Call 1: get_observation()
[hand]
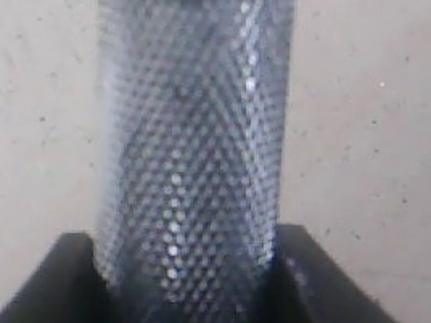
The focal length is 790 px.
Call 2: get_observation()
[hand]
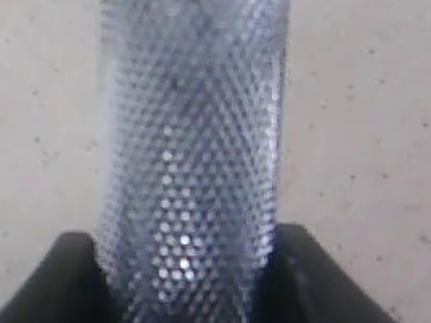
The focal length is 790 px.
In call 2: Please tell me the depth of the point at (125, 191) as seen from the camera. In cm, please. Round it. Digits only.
10
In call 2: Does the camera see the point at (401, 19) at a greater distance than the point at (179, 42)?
yep
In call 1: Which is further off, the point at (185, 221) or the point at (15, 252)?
point at (15, 252)
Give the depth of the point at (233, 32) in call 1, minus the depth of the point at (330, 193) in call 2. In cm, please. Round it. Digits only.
-8
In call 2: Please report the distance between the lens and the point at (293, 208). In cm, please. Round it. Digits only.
17
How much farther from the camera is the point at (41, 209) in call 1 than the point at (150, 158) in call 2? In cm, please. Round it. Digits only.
9
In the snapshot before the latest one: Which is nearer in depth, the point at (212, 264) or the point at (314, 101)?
point at (212, 264)
